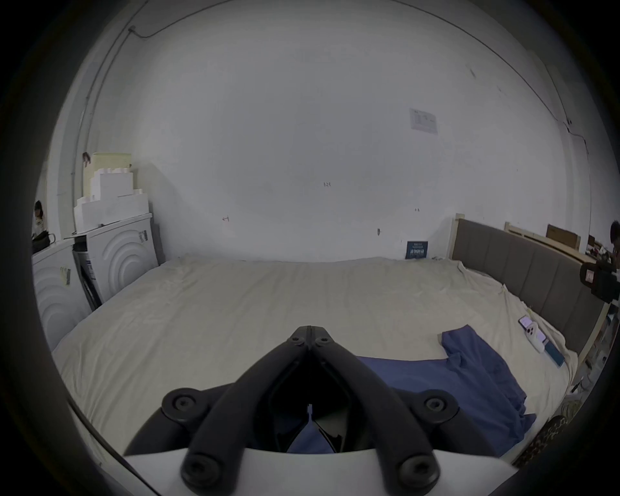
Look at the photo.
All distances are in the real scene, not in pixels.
Question: Based on this photo, what's the distance between pixel x=345, y=213 and pixel x=225, y=129?
Answer: About 945 millimetres

Question: Which is closer: pixel x=310, y=155, pixel x=397, y=372?
Answer: Pixel x=397, y=372

Question: How far is pixel x=405, y=239 from me, looking through this camera?
Answer: About 1131 millimetres

Question: How far off is pixel x=301, y=154 from whoever took this picture?
Answer: About 987 millimetres

Question: Find the distance between pixel x=225, y=129 and the camera.
Answer: About 928 millimetres

Question: Not the pixel distance, the real one: how far is pixel x=310, y=155 from pixel x=301, y=154?
Answer: About 56 millimetres

